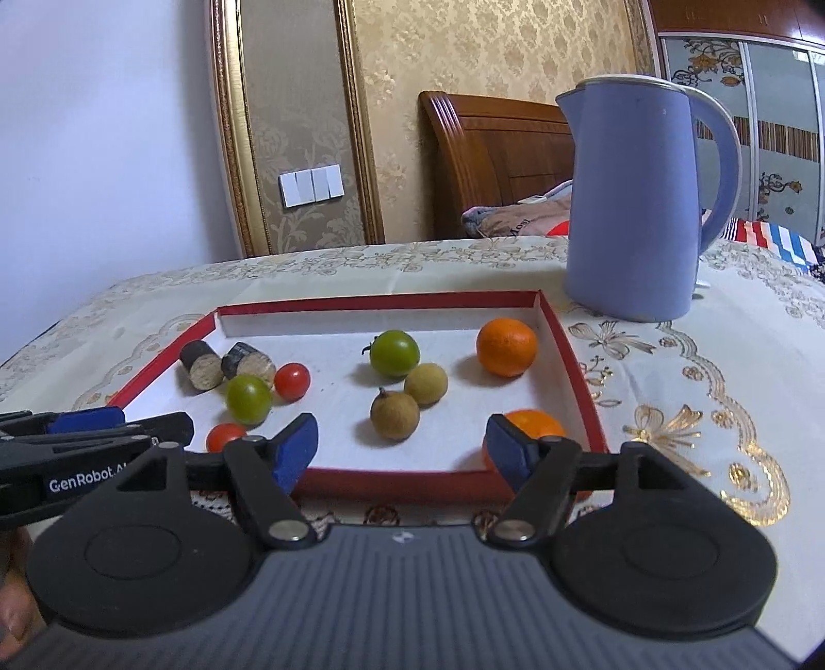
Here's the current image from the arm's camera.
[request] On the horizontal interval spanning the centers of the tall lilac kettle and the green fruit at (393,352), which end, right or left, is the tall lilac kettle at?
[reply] Right
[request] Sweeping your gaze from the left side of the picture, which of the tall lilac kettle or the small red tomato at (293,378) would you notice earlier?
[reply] The small red tomato
